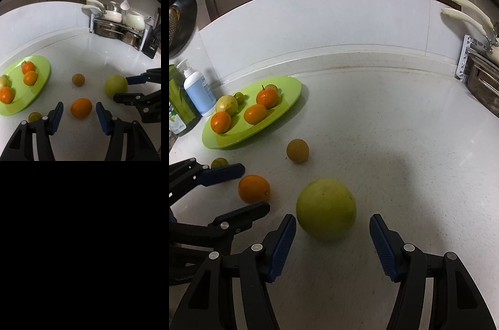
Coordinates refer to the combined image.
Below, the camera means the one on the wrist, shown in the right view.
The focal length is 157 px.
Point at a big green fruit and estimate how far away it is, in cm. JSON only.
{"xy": [326, 209], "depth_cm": 10.4}
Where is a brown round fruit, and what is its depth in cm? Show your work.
Pixel: (298, 150)
Edge pixels: (298, 138), (298, 163)
Size in pixels = 163 - 138 = 25 px
Real size ≈ 2.8 cm
Depth = focal length * real size / size in pixels = 157 * 2.8 / 25 = 17.6 cm
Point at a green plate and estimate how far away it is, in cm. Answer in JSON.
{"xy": [290, 86], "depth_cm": 26.1}
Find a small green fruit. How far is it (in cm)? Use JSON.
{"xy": [219, 162], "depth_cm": 16.9}
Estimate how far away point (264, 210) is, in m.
0.132
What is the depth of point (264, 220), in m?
0.146
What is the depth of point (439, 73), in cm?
31.3
